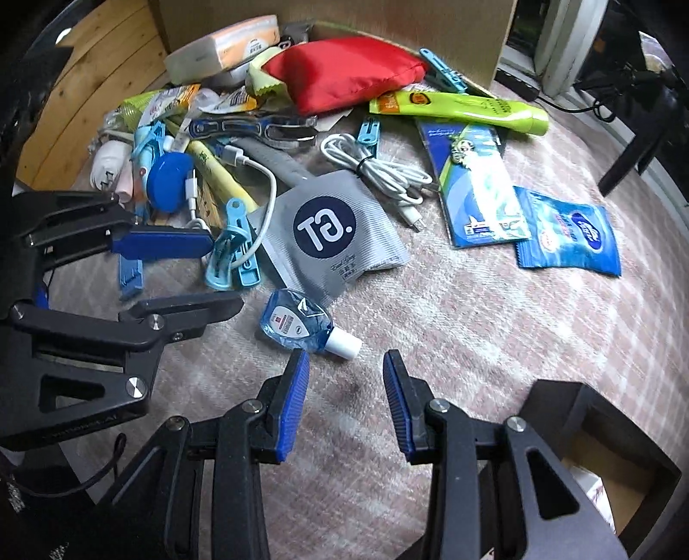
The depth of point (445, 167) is 15.3 cm.
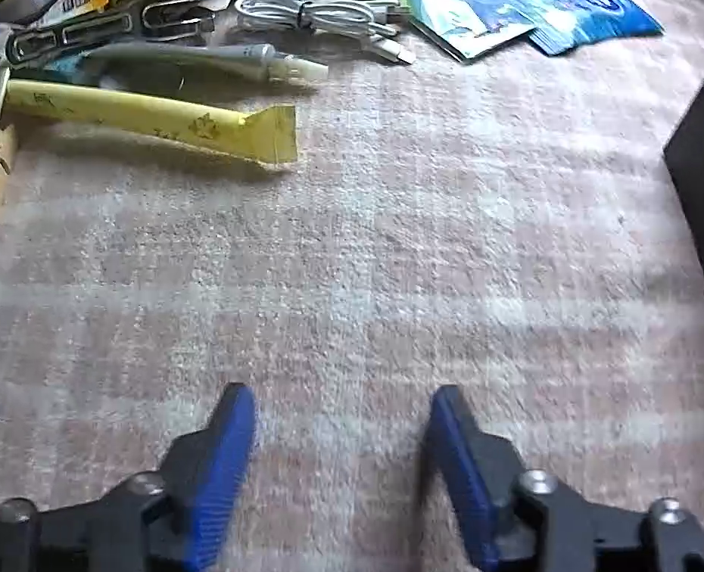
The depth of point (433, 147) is 15.6 cm.
